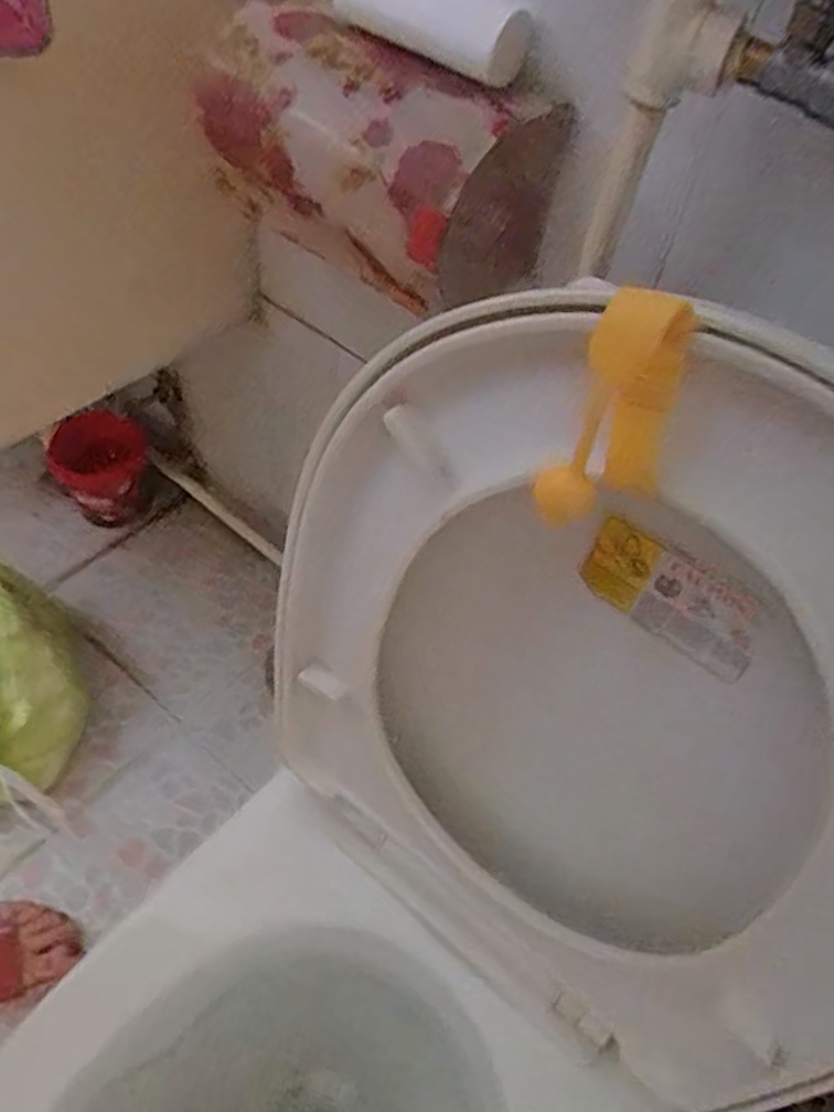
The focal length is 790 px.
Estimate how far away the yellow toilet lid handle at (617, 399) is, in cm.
26.7
